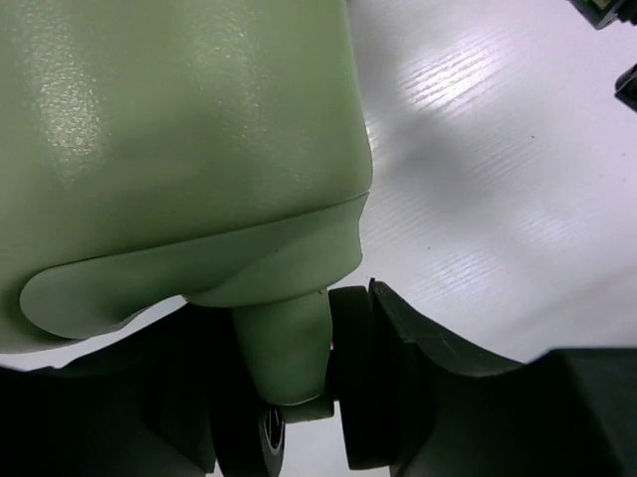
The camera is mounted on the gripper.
- which is nearer, the surface at (116, 31) or the surface at (310, 441)
Format: JSON
- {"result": "surface at (116, 31)"}
- Estimate the true distance between the surface at (131, 290) and the surface at (357, 348). In inches, please. Format: JSON
- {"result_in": 2.3}
- Work out how far the surface at (357, 348) is from the camera's viewpoint. In inches, please. Format: JSON
- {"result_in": 4.2}
- The surface at (378, 79) — depth, in inches? Format: JSON
- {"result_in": 11.5}
- Guess how far the surface at (43, 296) is from the lens. In inches, please. Format: JSON
- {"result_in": 3.1}
- How far do you reckon the surface at (378, 79) is from the surface at (43, 296), in inches? Format: JSON
- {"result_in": 10.6}
- What's the distance to the surface at (131, 290) from the camera position, in inches? Format: JSON
- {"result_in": 3.2}
